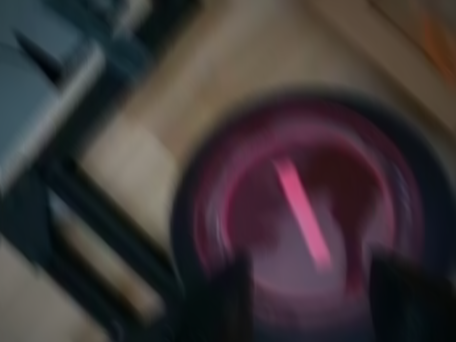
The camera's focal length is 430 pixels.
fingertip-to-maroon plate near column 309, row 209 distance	19.7 cm.
